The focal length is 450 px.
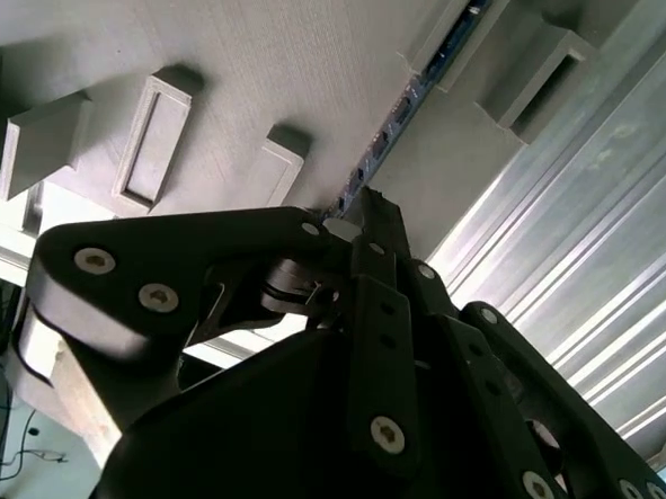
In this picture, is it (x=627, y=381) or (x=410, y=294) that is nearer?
(x=410, y=294)

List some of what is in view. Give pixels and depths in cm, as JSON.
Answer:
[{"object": "ram", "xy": [392, 122], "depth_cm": 16.4}]

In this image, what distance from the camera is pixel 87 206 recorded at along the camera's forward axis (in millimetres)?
212

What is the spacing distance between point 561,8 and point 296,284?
0.13 meters

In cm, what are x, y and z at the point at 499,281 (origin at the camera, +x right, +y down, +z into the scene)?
(8.3, 1.6, 21.9)

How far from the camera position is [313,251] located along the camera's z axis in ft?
0.38

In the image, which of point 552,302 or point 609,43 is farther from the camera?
point 552,302

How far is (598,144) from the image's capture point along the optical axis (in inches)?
7.10

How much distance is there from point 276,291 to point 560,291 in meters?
0.17

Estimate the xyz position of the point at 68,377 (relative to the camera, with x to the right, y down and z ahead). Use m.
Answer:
(-0.044, 0.021, 0.074)

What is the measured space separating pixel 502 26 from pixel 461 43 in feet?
0.11

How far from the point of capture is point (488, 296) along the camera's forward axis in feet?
0.74

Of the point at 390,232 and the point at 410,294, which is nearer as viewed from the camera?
the point at 410,294

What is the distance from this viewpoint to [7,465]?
164.6 centimetres

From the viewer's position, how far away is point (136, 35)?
164 millimetres

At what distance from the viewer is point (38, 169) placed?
0.557 ft

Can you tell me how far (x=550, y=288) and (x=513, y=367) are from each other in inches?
4.98

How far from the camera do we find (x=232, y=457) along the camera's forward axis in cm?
6.1
